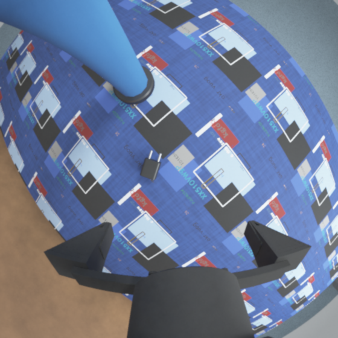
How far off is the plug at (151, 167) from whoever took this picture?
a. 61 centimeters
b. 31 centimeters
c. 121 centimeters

b.

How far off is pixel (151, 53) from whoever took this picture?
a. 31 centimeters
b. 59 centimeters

a.

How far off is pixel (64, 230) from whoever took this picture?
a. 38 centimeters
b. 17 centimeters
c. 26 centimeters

a.

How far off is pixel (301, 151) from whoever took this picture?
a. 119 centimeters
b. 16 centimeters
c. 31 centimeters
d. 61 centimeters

c.

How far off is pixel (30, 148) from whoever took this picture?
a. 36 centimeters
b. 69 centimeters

a.

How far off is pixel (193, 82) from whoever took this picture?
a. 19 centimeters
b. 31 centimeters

b.

